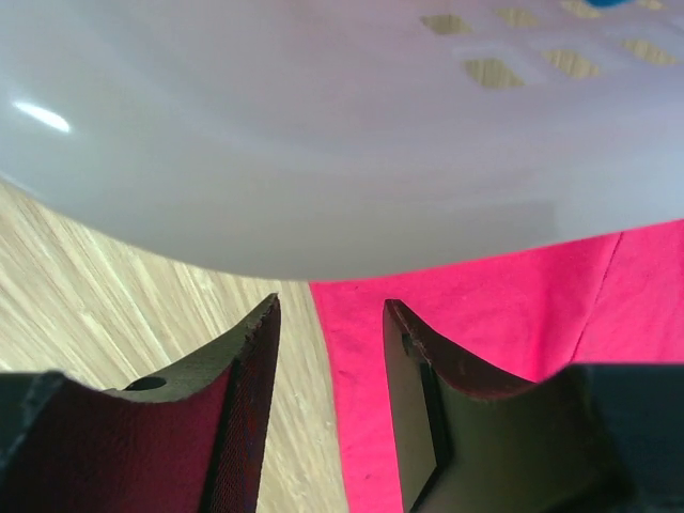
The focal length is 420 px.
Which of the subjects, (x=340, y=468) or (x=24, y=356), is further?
(x=340, y=468)

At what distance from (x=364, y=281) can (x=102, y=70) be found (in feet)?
0.409

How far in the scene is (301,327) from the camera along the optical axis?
20.4cm

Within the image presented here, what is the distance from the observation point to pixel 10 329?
167 millimetres

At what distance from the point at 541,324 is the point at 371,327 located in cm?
10.7

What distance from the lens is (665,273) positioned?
9.45 inches

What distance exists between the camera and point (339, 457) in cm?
29.5

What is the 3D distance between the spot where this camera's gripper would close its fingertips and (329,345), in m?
0.072

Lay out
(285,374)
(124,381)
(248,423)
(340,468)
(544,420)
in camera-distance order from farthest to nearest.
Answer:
(340,468) > (285,374) > (124,381) > (248,423) > (544,420)

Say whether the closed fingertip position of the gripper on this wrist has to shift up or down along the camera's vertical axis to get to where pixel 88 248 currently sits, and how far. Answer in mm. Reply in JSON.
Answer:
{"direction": "up", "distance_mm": 22}

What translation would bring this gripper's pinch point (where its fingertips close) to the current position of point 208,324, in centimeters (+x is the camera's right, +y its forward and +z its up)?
(-5.7, 4.0, -1.1)

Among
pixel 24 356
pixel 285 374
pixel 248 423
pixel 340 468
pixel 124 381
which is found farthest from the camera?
pixel 340 468

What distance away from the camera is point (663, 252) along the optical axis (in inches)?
8.96

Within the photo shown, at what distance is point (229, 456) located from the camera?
76 millimetres

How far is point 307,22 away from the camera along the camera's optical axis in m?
0.115

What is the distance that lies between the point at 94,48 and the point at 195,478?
0.349ft

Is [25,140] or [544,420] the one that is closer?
[544,420]

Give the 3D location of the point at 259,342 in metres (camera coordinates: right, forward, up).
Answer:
(-0.022, 0.108, -0.021)

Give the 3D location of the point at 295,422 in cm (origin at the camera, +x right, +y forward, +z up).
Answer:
(-2.9, 25.4, -9.9)

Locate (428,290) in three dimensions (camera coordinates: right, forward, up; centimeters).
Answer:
(4.1, 20.5, -1.5)

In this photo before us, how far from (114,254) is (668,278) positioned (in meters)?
0.290

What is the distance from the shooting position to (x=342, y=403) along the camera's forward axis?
0.251 m

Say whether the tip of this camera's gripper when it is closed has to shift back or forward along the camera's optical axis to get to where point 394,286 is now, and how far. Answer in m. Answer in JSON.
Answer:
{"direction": "forward", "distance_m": 0.048}

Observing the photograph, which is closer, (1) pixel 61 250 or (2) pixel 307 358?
(1) pixel 61 250

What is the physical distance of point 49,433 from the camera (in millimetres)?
34

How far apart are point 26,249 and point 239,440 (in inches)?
4.67

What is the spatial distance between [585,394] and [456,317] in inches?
7.65
